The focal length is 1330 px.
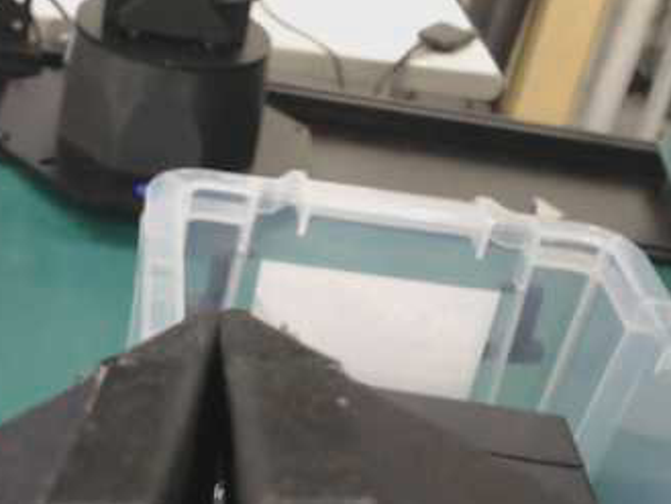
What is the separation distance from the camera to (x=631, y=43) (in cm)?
257.2

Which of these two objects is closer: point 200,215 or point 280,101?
point 200,215

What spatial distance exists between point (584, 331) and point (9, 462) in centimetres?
43.5

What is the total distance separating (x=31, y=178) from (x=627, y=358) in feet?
1.352

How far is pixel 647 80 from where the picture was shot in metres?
2.876

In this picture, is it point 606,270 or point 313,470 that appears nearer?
point 313,470

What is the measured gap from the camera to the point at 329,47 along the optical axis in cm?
114.5

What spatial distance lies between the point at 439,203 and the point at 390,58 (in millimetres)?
658

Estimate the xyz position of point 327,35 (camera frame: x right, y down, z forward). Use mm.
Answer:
(-8, -188, 1168)

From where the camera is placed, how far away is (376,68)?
1151 mm

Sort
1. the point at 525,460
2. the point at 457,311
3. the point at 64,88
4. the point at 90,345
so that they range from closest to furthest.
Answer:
the point at 525,460, the point at 457,311, the point at 90,345, the point at 64,88

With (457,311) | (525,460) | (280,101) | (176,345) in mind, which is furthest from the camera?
(280,101)

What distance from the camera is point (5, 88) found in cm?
87.3

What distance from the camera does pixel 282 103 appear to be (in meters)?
0.935

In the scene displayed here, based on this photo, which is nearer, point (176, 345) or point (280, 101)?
point (176, 345)

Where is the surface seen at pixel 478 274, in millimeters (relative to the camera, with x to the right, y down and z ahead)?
(55, 9, 516)

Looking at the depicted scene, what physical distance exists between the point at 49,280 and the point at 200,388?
1.912ft

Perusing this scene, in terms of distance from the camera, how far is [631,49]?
2.581 metres

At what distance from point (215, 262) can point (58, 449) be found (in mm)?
399

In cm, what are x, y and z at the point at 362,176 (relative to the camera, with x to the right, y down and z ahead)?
(1.7, -5.0, 88.2)

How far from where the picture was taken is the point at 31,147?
2.560 feet

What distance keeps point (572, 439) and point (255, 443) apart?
38.0 cm

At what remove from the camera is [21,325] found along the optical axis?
651 millimetres
